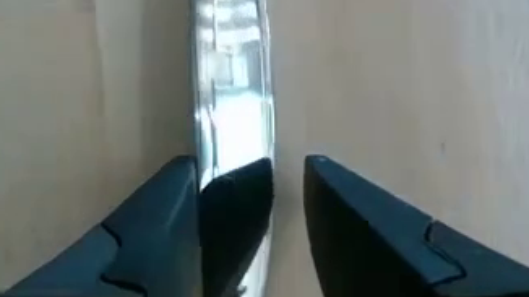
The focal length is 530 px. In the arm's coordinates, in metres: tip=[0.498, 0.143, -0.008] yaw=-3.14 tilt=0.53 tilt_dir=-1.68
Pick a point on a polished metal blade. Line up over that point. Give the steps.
Polished metal blade: pixel (232, 31)
Going straight down, the gripper lands at: (263, 185)
Offset right in the image ≈ -0.007 m
Offset up in the image ≈ 0.029 m
Image right, in the arm's axes = (cos(yaw), sin(yaw)) = (cos(-3.14), sin(-3.14)) = (-1.000, -0.002)
Image up, in the arm's axes = (-sin(yaw), cos(yaw)) = (0.002, -1.000)
Move = offset right * image right + offset up * image up = -0.007 * (-1.000, -0.002) + 0.029 * (0.002, -1.000) = (0.007, -0.029) m
Goal = tip + move = (0.498, 0.143) + (0.007, -0.029) = (0.505, 0.114) m
Distance to move = sqrt(0.007^2 + (-0.029)^2) = 0.030 m
Lined up before the move (within 0.02 m)? 0.030 >= 0.02, so no
